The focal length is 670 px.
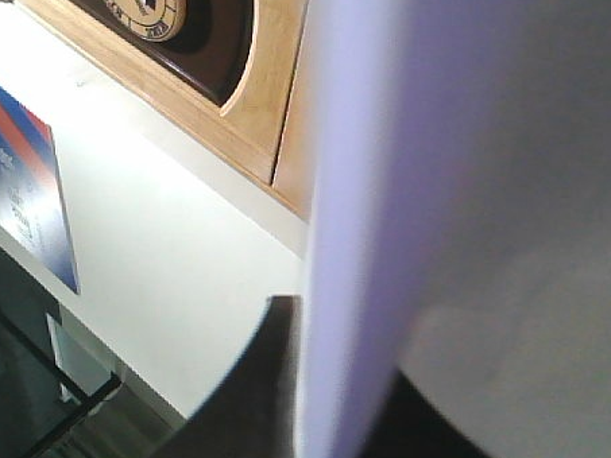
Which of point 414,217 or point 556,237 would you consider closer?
point 414,217

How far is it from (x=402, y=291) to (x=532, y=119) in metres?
0.105

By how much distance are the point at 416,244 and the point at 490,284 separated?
112mm

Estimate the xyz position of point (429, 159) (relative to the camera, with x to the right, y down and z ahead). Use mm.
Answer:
(43, -24, 226)

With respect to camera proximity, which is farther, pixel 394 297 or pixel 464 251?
pixel 464 251

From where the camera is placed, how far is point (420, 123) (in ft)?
0.647

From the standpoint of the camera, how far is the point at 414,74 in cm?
15.5

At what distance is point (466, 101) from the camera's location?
27.0 cm

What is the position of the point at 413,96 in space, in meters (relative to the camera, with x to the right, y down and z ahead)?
(0.026, -0.032, 0.156)

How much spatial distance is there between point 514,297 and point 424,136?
7.87 inches

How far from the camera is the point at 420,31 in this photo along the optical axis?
15.6 centimetres

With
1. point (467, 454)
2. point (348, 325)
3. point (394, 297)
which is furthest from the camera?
point (394, 297)

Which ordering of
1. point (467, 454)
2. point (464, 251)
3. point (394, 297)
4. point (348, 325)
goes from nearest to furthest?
point (467, 454) → point (348, 325) → point (394, 297) → point (464, 251)

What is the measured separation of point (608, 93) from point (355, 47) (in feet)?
0.394

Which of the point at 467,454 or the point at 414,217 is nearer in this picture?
the point at 467,454

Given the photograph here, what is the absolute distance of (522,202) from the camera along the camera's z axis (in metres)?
0.313

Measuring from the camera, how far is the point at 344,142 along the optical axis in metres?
0.333

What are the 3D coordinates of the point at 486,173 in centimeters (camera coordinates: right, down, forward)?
(7.9, -2.4, 28.6)

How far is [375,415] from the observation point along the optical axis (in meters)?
0.082

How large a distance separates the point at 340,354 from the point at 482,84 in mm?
209

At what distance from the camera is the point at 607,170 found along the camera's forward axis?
30.1 cm

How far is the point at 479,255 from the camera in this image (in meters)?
0.330
